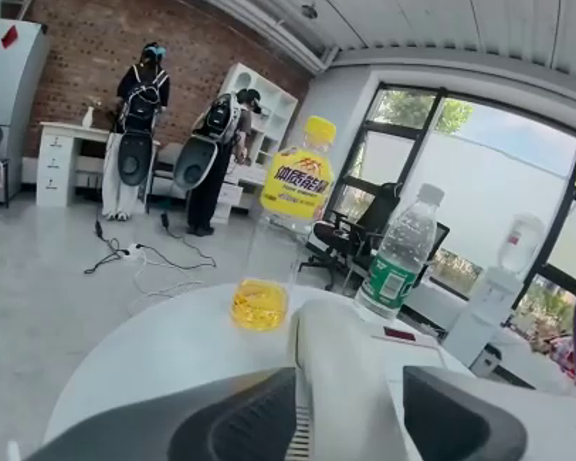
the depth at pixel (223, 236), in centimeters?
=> 240.4
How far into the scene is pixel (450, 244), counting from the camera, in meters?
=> 1.800
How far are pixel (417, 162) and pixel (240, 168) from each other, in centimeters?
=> 219.9
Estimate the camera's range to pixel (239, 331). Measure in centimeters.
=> 22.9
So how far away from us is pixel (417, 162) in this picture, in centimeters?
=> 217.1
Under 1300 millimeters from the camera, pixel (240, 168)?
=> no
